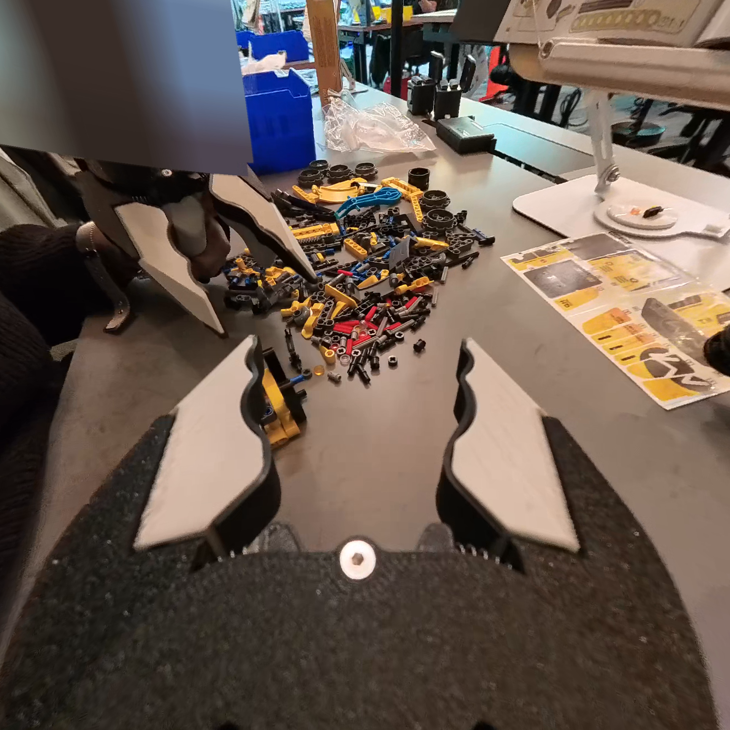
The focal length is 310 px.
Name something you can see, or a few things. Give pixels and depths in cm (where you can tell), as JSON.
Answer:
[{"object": "clear plastic bag", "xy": [371, 126]}, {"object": "blue bin", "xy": [276, 118], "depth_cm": 46.0}, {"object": "sticker sheet", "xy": [632, 316], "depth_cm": 24.7}]

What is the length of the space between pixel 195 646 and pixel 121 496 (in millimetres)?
38

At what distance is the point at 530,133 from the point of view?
0.55 metres

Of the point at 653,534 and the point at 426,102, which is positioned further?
the point at 426,102

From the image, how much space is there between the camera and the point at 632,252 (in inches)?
11.72

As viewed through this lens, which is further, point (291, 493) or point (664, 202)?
point (664, 202)

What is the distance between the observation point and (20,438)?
0.667 feet

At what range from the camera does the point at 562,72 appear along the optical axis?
10.37 inches

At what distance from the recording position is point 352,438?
19.9 cm

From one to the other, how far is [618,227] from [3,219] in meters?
1.19

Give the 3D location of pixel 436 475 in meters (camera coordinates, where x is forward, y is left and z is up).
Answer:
(0.180, -0.042, -0.065)

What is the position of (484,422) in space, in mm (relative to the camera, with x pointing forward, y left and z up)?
(85, -33, -16)

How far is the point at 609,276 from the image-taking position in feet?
0.91

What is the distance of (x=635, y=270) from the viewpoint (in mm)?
280

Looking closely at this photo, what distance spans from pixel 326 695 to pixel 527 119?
837mm

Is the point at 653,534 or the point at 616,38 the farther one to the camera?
the point at 616,38

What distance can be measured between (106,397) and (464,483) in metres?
0.28

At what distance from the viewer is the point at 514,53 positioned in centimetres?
30.4
